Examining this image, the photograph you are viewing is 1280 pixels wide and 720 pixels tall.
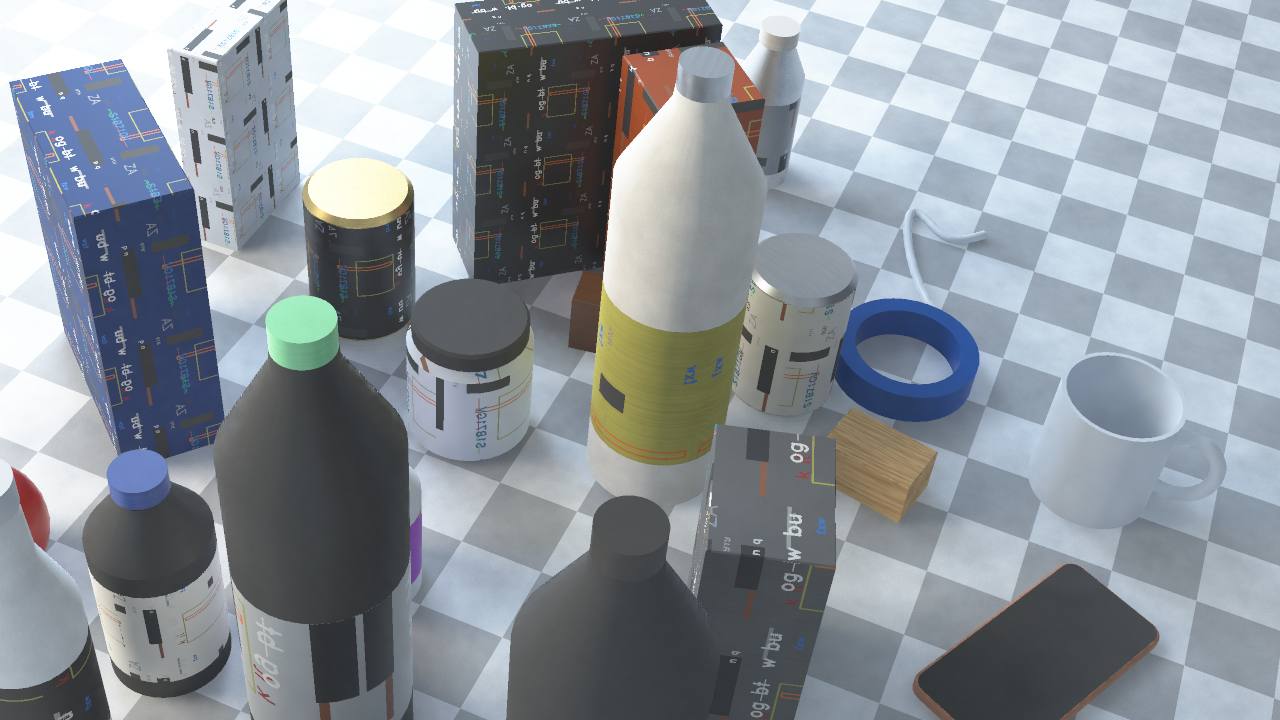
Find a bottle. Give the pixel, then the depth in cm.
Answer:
(317, 529), 70.4 cm

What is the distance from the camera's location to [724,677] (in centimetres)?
86.8

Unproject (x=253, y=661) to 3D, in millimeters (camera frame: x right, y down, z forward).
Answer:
(-193, 151, 793)

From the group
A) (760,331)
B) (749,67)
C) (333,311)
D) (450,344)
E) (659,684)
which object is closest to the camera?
(659,684)

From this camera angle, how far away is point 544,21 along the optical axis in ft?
3.47

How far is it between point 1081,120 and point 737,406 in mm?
497

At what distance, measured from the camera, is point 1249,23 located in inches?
60.62

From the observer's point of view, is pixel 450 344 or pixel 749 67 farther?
pixel 749 67

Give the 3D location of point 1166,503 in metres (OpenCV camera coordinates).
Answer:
(0.355, 0.097, 1.070)

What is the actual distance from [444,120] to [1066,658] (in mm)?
664

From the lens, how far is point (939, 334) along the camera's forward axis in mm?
1151

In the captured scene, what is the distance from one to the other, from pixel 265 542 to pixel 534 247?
0.48m

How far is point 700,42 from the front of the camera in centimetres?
107.8

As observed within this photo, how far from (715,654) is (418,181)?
677 millimetres

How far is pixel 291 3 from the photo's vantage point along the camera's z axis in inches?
55.71

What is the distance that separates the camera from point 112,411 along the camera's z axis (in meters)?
0.97

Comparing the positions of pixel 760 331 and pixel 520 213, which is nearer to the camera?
pixel 760 331

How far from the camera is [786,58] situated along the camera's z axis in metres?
1.21
